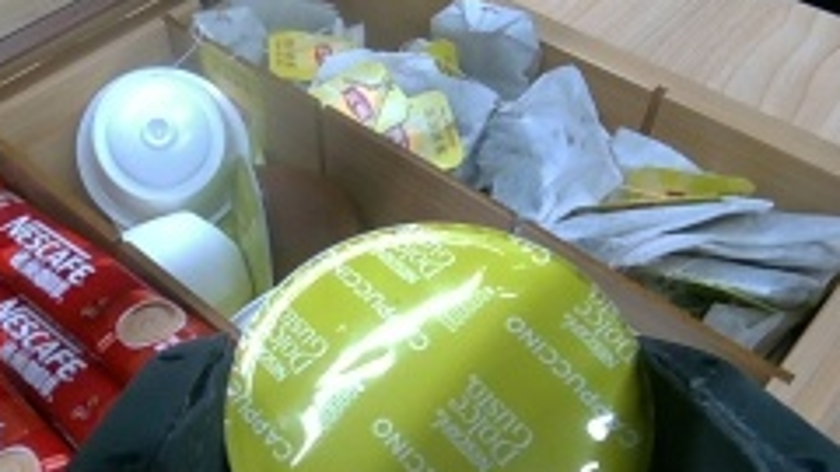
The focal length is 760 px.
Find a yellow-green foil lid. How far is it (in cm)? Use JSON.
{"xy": [439, 417], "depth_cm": 8.2}
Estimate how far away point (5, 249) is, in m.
0.191
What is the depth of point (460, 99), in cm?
23.5
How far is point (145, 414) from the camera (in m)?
0.077
